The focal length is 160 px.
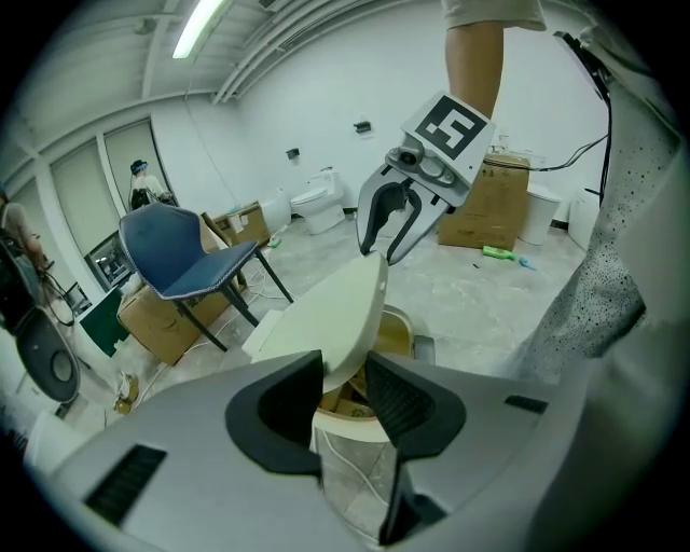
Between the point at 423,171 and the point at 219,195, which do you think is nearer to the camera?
the point at 423,171

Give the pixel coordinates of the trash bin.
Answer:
(354,427)

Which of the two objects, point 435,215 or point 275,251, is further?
point 275,251

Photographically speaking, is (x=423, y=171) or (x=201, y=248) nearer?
(x=423, y=171)

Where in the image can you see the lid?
[329,317]

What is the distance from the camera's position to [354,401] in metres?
0.43

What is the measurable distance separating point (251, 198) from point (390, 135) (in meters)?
2.61

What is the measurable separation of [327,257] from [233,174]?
2634mm

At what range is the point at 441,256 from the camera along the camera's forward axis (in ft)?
3.44

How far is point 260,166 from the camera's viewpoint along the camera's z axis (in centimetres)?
258.3

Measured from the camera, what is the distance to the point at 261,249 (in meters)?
1.89

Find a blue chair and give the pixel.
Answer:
[178,252]

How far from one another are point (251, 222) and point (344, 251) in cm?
123.0

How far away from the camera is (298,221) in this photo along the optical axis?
265.3cm

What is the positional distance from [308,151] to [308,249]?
1631 mm

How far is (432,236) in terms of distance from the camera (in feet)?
4.20

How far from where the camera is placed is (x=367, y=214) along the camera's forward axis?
20.0cm

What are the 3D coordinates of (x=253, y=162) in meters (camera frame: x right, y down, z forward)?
(-1.735, -2.173, 2.563)

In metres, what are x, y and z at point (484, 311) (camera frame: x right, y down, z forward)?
(0.669, 0.172, 0.634)

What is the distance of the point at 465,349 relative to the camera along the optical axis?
0.53m
